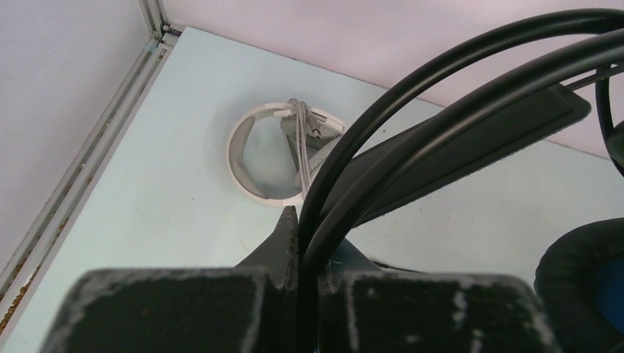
Of the two, the surface at x=204, y=35 and the surface at x=286, y=221, the one nearest the camera is the surface at x=286, y=221.
Ranking the surface at x=0, y=115 and the surface at x=452, y=99 by depth, the farther comes out as the surface at x=452, y=99.
Seen from the camera, the surface at x=154, y=90 lies at a depth of 56.0 cm.
The real-world distance between the surface at x=286, y=221 and the surface at x=76, y=235 is approximately 46.6 cm.
Judging by eye, the surface at x=76, y=235 is 44.6 cm from the camera.
Measured point to point, the surface at x=452, y=99 and the surface at x=68, y=285 are 73.2 cm apart.
The surface at x=68, y=285 has a depth from the camera of 42.0 cm.
